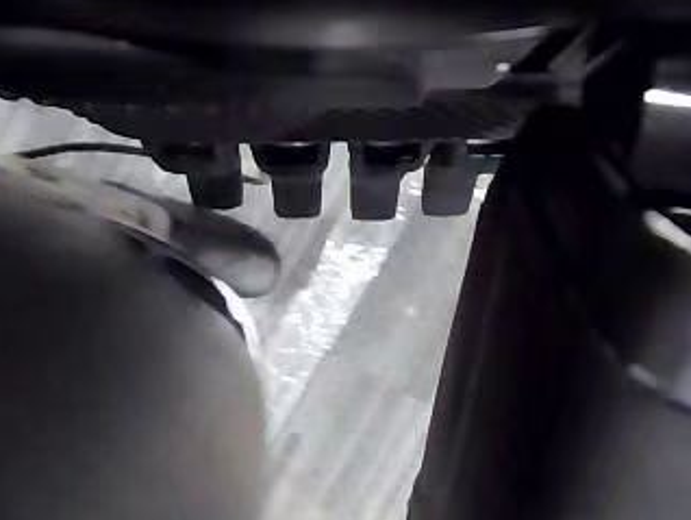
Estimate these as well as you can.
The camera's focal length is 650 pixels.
### Along the optical axis, what's the offset from the spot at pixel (555, 94) to the spot at pixel (144, 471)? [m]
approximately 0.057 metres

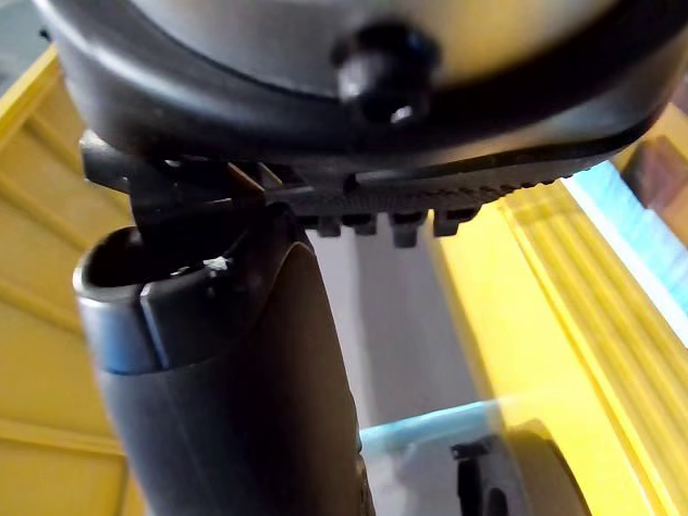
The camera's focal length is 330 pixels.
### Along the optical axis, what's the offset from the spot at pixel (365, 170) to the spot at pixel (461, 207)? [m]
approximately 0.022 metres

